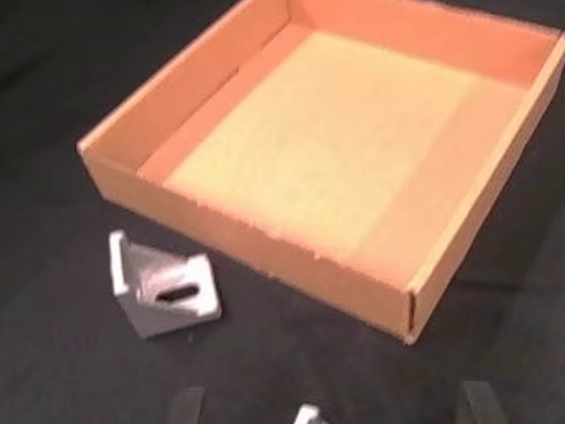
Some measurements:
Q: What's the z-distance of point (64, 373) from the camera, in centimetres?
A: approx. 29.2 centimetres
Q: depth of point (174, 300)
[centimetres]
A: approx. 30.5 centimetres
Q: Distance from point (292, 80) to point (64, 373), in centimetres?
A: approx. 23.0 centimetres
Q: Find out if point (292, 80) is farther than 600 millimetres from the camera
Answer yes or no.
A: no
